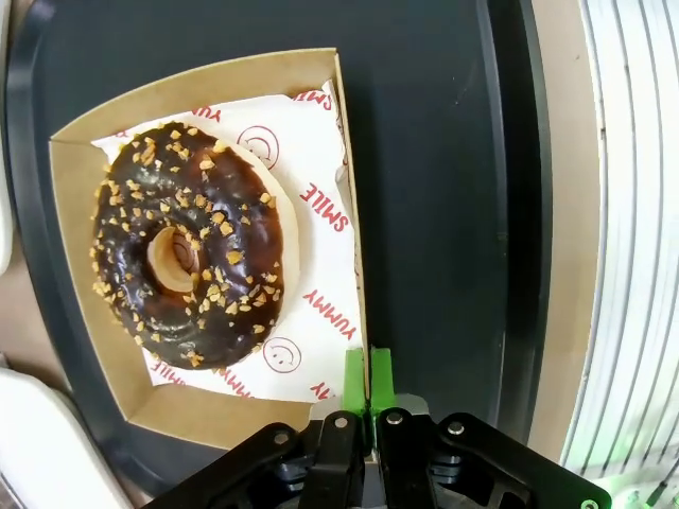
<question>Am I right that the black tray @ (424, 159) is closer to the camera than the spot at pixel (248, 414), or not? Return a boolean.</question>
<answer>true</answer>
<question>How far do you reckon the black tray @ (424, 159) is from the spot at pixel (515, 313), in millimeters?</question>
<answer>73mm</answer>
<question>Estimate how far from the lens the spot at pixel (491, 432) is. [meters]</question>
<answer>0.092m</answer>
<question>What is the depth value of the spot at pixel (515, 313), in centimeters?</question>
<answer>15.0cm</answer>
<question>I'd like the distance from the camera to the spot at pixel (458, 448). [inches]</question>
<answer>3.5in</answer>
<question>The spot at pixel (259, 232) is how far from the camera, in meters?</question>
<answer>0.130m</answer>
